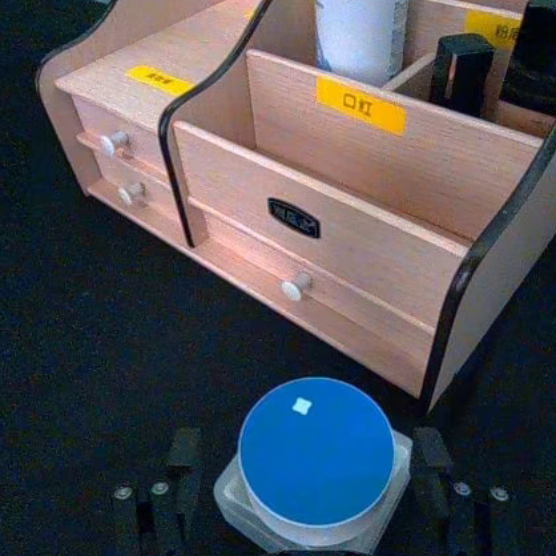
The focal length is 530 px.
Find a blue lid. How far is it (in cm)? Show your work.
Position in the image: (317, 444)
Edges: (240, 452), (393, 452)
Apparent size = 393 - 240 = 153 px
Real size ≈ 4.9 cm
Distance from the camera = focal length × real size / apparent size = 530 × 4.9 / 153 = 17.0 cm
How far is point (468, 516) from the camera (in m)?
0.13
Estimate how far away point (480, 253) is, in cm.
17.8
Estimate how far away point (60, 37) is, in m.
0.57
